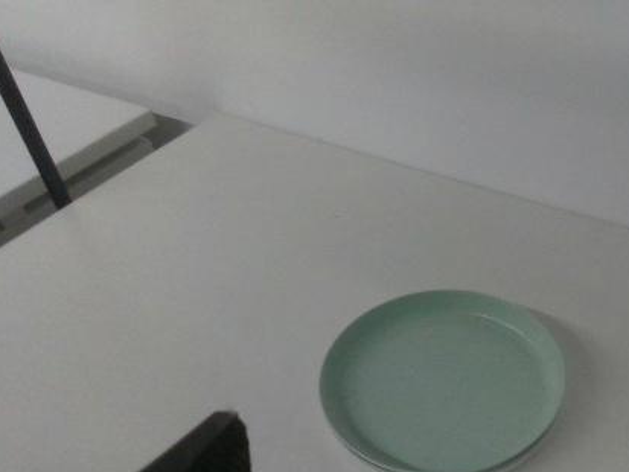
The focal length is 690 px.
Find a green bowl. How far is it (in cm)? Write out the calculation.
Location: (440, 385)
Endpoints: (320, 385), (565, 385)
Span in pixels = 565 - 320 = 245 px
Real span ~ 18.7 cm
Depth = focal length * real span / span in pixels = 690 * 18.7 / 245 = 52.7 cm
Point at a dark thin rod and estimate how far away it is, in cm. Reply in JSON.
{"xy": [14, 105], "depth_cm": 72.0}
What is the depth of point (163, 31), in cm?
90.4
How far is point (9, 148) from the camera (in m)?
0.902
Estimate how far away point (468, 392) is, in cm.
53.4
